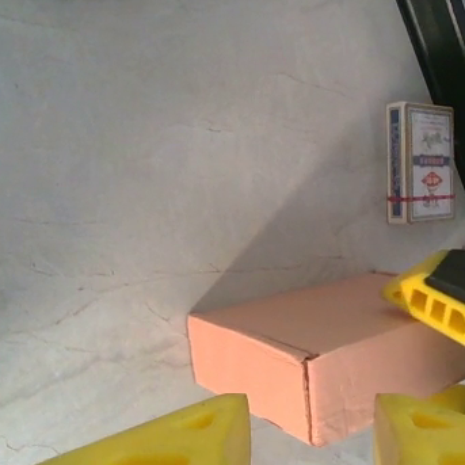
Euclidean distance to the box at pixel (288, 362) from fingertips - 13.5 cm.
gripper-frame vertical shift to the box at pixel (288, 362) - Down: 8.0 cm.
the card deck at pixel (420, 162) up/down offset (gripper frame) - Down: 6.0 cm.
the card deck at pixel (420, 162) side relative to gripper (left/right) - Right.
